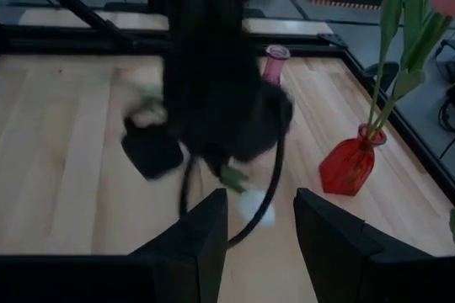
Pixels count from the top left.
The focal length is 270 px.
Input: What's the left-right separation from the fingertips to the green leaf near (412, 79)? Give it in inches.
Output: right 5.0 inches
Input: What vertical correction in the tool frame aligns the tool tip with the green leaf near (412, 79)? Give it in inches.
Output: up 1.4 inches
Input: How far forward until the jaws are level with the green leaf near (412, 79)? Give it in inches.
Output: 5.0 inches
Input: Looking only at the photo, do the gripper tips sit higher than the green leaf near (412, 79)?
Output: no
